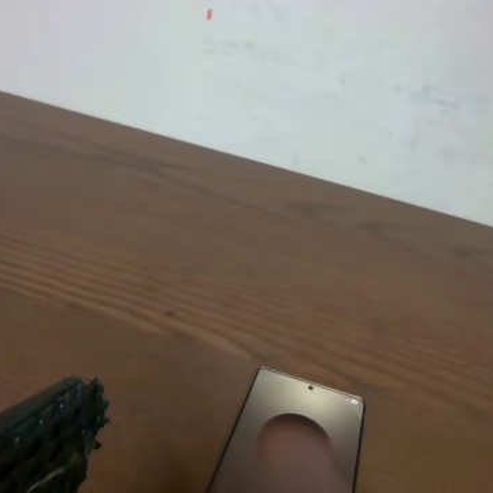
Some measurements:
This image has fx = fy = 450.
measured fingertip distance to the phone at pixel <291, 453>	18.5 centimetres.
